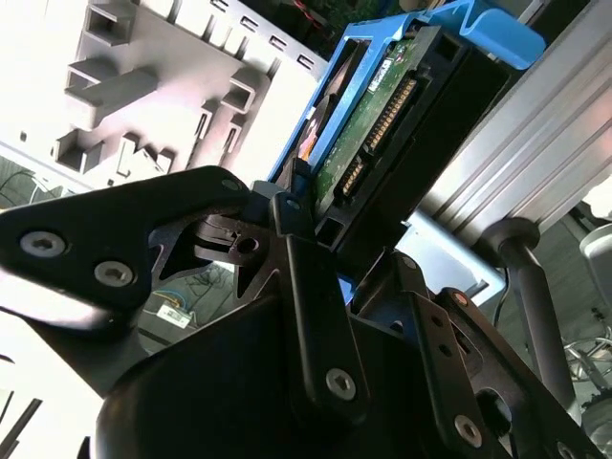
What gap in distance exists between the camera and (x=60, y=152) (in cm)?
45.4

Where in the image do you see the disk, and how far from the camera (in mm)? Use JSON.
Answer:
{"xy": [403, 125], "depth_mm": 114}

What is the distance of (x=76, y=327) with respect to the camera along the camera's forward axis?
65 mm

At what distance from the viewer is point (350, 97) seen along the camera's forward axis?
0.511 ft

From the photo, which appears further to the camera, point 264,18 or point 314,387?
point 264,18

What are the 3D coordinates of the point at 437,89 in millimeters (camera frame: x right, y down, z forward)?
(39, -40, 110)

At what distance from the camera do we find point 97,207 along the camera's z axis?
80mm

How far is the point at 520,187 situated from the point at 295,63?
1.207 ft

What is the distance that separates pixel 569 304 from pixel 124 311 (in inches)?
76.90

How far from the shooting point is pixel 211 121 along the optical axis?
44.6 cm

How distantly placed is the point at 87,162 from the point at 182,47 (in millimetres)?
182

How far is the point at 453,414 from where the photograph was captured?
0.07m

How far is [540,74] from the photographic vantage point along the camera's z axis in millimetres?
413

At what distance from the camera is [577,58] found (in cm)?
40.3

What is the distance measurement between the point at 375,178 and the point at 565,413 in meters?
0.08

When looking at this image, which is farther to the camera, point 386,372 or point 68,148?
point 68,148

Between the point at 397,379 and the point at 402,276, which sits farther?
the point at 402,276

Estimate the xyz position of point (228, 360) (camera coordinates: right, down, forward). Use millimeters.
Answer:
(-14, 24, 68)
